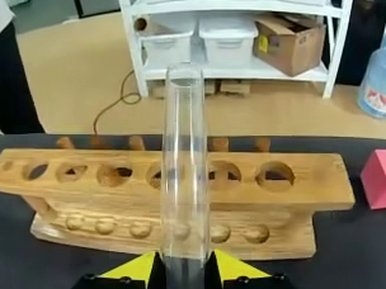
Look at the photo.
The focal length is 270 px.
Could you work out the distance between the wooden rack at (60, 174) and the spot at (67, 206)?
71 mm
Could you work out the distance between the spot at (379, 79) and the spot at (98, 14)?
3084 mm
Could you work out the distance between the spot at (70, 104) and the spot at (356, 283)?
1835 mm
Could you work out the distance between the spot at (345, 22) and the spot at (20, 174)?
1499 mm
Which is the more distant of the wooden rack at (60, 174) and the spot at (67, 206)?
the spot at (67, 206)
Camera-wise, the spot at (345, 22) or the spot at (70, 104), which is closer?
the spot at (345, 22)
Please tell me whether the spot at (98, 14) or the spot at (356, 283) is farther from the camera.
the spot at (98, 14)
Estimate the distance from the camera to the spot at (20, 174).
154 mm
